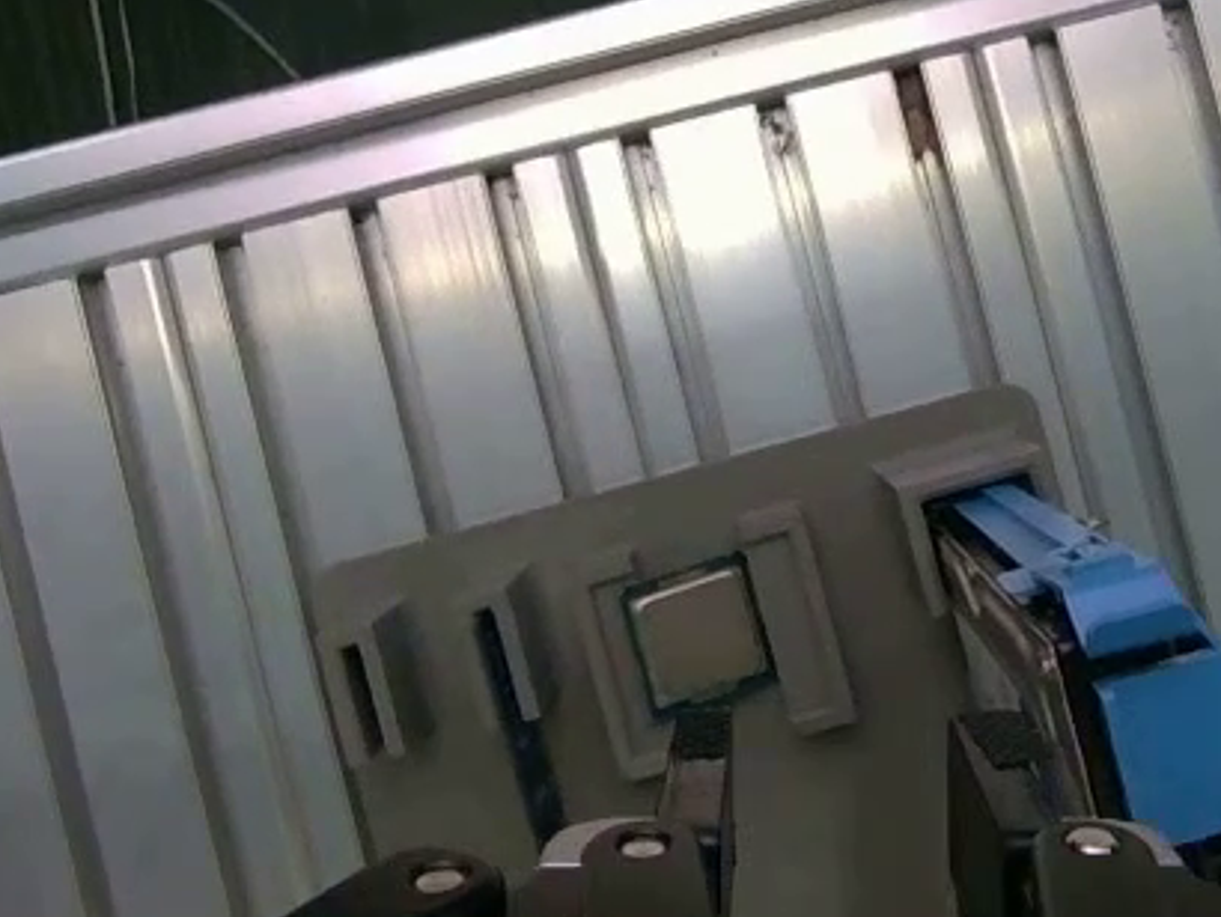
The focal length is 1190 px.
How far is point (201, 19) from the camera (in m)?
1.18
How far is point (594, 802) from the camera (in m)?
0.32
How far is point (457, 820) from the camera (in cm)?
32.3
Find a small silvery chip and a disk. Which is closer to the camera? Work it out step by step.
Small silvery chip: pixel (692, 629), depth: about 31.5 cm
Disk: pixel (1136, 668), depth: about 17.7 cm
Depths: 17.7 < 31.5
Answer: disk
